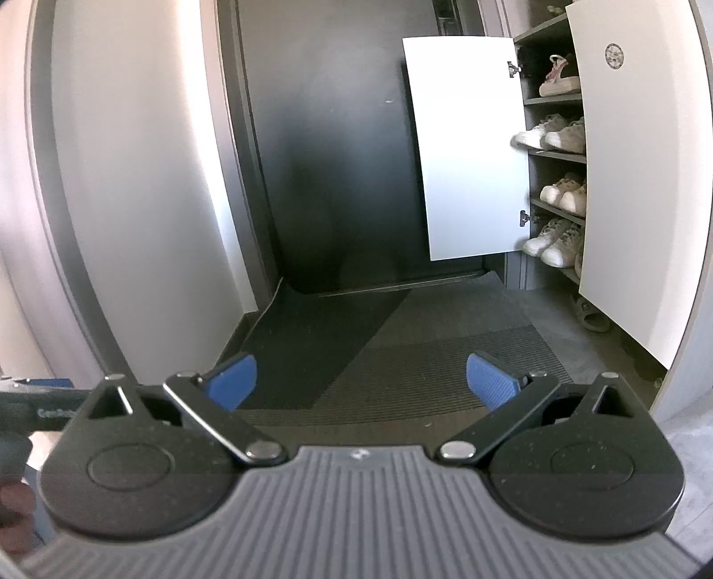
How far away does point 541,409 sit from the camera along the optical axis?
72 mm

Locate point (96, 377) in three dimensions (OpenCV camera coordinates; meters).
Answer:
(-0.498, 0.170, 0.464)

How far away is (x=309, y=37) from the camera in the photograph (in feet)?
3.11

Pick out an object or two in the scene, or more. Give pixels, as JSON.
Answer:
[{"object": "mat", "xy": [401, 348]}, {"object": "pinkish sandal", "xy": [557, 80]}, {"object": "shoe cabinet", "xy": [555, 156]}, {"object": "dark slipper", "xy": [591, 316]}]

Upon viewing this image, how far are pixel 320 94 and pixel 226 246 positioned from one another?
63.3 centimetres

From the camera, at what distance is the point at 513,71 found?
0.82m

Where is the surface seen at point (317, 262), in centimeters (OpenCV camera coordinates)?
(-16.8, -9.7, 129.2)

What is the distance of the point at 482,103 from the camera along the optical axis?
0.88 metres

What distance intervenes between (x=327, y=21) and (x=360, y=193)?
2.261ft

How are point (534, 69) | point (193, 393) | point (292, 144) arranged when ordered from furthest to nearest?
point (292, 144), point (534, 69), point (193, 393)

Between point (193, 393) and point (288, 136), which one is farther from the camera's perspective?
point (288, 136)

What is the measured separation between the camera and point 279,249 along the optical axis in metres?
1.28

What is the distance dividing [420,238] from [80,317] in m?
1.10

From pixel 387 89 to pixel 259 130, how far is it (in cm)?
49.0

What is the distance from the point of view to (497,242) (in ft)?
3.48

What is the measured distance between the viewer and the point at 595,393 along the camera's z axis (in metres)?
0.07

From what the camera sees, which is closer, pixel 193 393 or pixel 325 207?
pixel 193 393

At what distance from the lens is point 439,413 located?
0.78 m
